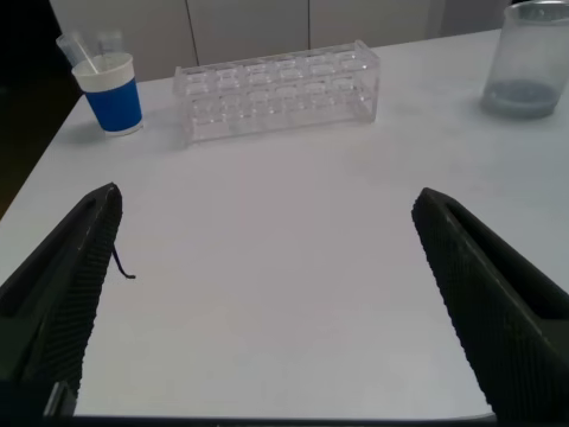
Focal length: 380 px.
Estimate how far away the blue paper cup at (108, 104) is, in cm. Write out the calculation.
True span: about 10.0 cm
Edges: (101, 57), (114, 135)
Apparent span = sqrt((114 - 101)^2 + (135 - 57)^2) = 79 px
Depth = focal length * true span / apparent span = 380 * 10.0 / 79 = 48.1 cm
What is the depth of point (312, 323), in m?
0.275
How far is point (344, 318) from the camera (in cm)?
27.4
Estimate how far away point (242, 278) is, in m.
0.314
